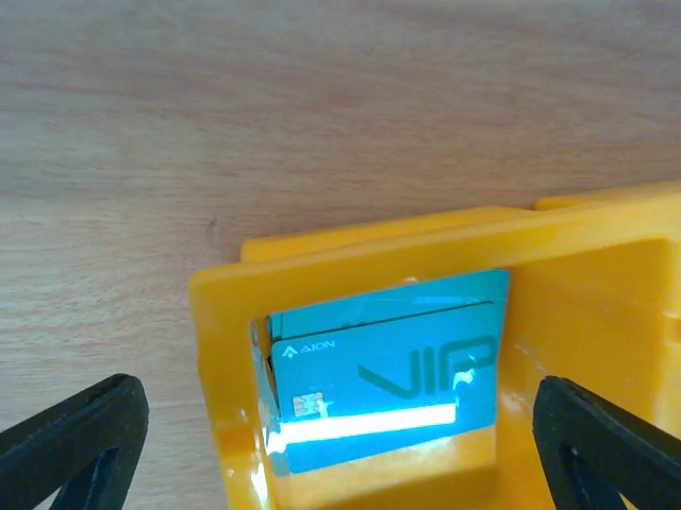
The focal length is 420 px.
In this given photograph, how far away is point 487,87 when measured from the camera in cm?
16.2

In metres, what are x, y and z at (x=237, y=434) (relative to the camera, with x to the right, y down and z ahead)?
(-0.020, 0.036, 0.083)

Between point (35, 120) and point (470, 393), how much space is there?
18.2cm

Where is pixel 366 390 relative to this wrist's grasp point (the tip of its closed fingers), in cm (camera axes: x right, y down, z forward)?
(1.0, 1.7, 5.8)

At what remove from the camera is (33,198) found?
136 millimetres

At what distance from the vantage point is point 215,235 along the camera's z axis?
151mm

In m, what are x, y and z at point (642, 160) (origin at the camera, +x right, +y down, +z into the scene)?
(0.135, -0.040, 0.183)

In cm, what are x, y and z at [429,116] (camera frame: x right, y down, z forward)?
(3.5, -5.2, 15.9)

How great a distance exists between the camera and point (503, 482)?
7.59 inches

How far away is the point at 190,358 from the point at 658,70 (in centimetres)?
22.7

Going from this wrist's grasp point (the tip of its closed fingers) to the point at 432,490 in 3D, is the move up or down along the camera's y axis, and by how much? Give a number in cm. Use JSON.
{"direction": "down", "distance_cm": 7.6}

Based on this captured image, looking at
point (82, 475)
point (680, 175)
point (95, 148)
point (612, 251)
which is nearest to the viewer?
point (82, 475)

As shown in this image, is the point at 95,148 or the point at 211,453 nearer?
the point at 95,148

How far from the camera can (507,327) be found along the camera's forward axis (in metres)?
0.162

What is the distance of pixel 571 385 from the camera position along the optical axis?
0.086 meters

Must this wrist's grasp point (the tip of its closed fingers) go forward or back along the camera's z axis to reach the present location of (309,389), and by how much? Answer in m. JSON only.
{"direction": "forward", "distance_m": 0.053}

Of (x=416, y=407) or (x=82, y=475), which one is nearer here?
(x=82, y=475)

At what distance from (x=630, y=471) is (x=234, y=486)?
0.235ft

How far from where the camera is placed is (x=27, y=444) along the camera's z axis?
0.207 feet

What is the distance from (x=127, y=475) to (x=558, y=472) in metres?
0.089

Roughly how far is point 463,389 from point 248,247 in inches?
3.91

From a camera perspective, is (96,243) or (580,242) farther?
(96,243)

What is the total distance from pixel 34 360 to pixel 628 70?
25.8 centimetres

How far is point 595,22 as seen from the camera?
0.544 feet

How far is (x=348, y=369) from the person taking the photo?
0.150m

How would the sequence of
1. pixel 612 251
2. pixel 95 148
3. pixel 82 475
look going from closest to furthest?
pixel 82 475 → pixel 612 251 → pixel 95 148

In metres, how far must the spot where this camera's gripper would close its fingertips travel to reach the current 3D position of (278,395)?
0.058
